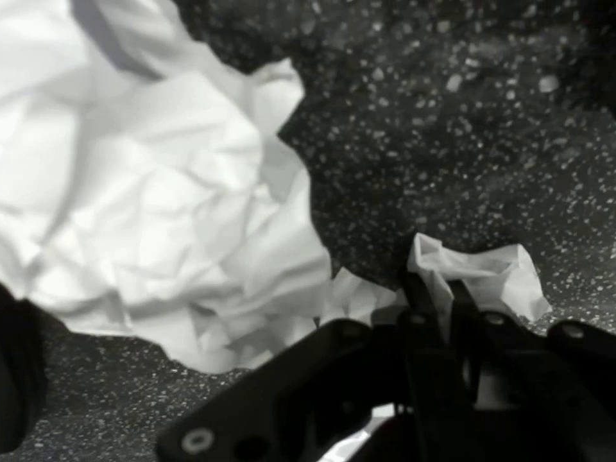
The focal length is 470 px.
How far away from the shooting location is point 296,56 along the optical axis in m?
0.109

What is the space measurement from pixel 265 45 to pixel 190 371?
0.521 ft

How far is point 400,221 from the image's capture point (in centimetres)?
14.9

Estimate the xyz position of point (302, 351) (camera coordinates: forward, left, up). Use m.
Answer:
(0.111, 0.001, -0.028)

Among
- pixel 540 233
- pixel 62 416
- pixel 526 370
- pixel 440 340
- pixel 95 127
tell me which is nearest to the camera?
pixel 95 127

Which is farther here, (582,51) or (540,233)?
(540,233)

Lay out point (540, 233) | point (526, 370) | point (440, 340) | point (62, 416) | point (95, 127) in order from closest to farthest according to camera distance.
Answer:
1. point (95, 127)
2. point (526, 370)
3. point (440, 340)
4. point (540, 233)
5. point (62, 416)

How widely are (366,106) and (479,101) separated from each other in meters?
0.029

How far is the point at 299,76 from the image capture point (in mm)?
113

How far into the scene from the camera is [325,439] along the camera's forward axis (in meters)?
0.113

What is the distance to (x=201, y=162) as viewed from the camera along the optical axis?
0.072 m

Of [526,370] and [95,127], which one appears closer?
[95,127]

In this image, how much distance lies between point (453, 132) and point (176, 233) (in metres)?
0.081

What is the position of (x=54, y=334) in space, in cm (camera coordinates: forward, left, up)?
(19.3, 9.9, -4.1)

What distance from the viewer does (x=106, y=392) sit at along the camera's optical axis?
0.230m

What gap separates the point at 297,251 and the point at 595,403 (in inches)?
2.54

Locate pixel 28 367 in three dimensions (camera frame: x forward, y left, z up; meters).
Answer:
(0.196, 0.110, -0.054)

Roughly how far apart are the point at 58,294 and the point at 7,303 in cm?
9.3

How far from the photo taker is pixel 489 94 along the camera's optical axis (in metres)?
0.116

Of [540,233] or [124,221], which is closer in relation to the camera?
[124,221]

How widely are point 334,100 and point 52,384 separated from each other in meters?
0.191

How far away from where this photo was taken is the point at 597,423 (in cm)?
7.7

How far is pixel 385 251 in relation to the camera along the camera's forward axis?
159 mm
